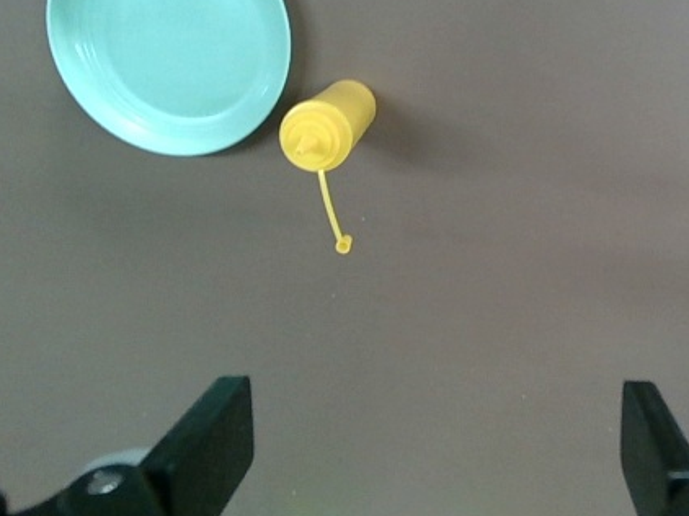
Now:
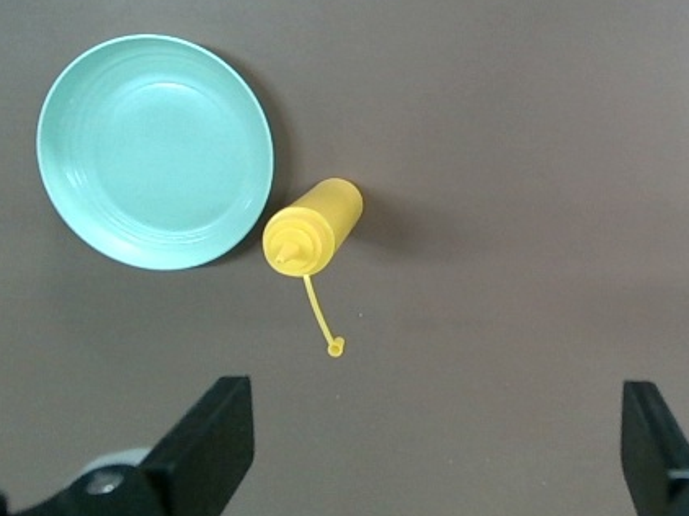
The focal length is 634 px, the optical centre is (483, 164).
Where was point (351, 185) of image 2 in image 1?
[366, 88]
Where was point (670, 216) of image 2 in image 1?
[679, 152]
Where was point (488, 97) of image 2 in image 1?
[514, 13]
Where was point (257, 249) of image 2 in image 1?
[269, 141]
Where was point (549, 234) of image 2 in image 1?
[558, 157]
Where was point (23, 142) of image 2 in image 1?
[31, 10]
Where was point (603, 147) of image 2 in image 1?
[622, 77]
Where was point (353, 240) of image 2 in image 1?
[363, 143]
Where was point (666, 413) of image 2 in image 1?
on the gripper
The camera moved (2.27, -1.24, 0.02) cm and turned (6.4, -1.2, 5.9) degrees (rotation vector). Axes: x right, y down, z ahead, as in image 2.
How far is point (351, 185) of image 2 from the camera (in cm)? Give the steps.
Match in image 1: (366, 88)
Lens distortion: small
With the camera's turn undone = (366, 88) rotated by (-6.4, 1.2, -5.9) degrees = (377, 171)
Parallax in x = 377 - 351 = 26 px
Pixels from centre = 377 - 483 = -106 px
Depth = (focal length · move right - pixels from centre · move ahead) / parallax = (634 · 2.27 - (-106) · 0.02) / 26 = (1439.18 - (-2.12)) / 26 = 1441.3 / 26 = 55.4 cm
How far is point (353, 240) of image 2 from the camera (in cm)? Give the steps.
Match in image 1: (363, 143)
Lens distortion: small
With the camera's turn undone = (363, 143) rotated by (-6.4, 1.2, -5.9) degrees = (378, 226)
Parallax in x = 378 - 353 = 25 px
Pixels from centre = 378 - 483 = -105 px
Depth = (focal length · move right - pixels from centre · move ahead) / parallax = (634 · 2.27 - (-105) · 0.02) / 25 = (1439.18 - (-2.1)) / 25 = 1441.28 / 25 = 57.7 cm
